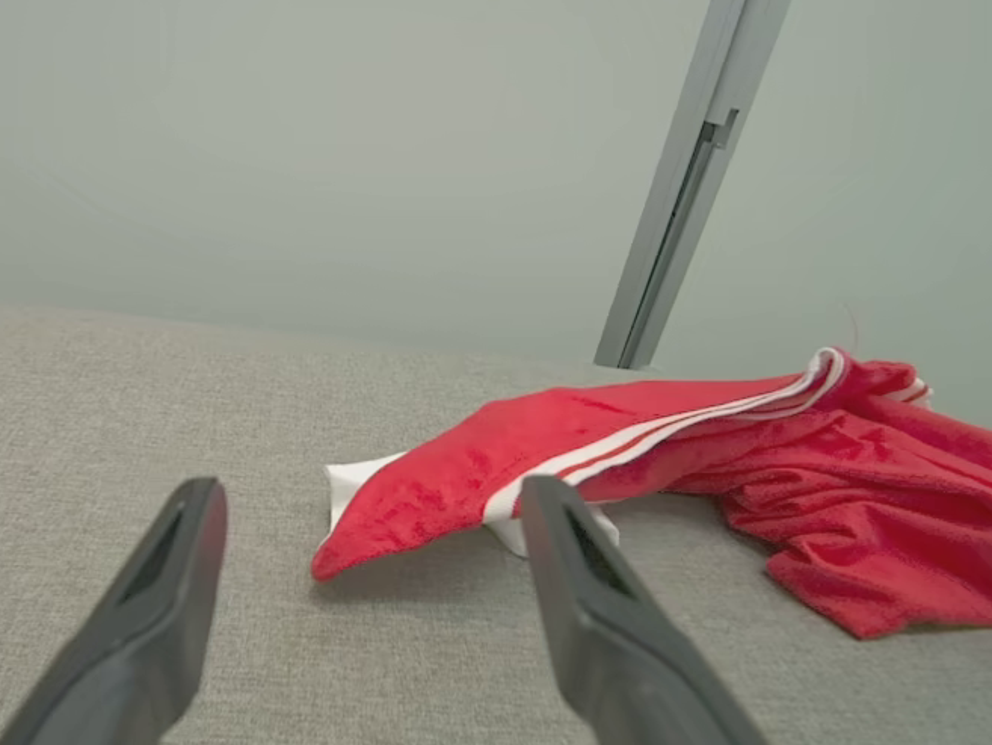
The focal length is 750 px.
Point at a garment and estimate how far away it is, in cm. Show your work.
Location: (938, 523)
Endpoints: (815, 608), (852, 360)
Apparent size = √((852 - 815)² + (608 - 360)²) = 251 px
Actual size ≈ 9.9 cm
Depth = focal length × actual size / apparent size = 750 × 9.9 / 251 = 29.6 cm
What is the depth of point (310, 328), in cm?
74.8
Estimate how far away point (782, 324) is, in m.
0.778
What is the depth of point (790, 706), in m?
0.237
